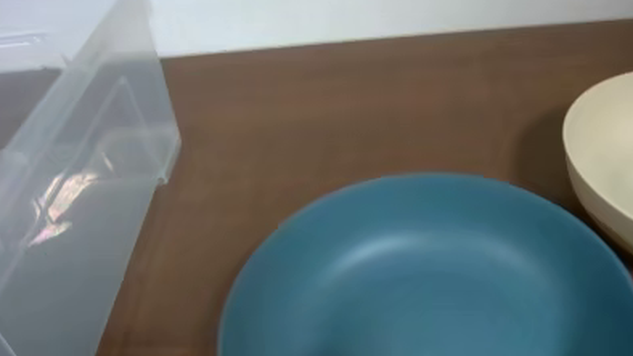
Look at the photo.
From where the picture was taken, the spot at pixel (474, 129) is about 42.9cm away.
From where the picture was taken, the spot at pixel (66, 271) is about 28.8cm away.
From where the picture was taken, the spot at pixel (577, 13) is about 54.9cm away.
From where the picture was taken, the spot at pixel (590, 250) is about 25.7cm away.
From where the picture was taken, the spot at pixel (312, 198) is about 39.2cm away.
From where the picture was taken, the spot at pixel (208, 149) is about 46.2cm away.
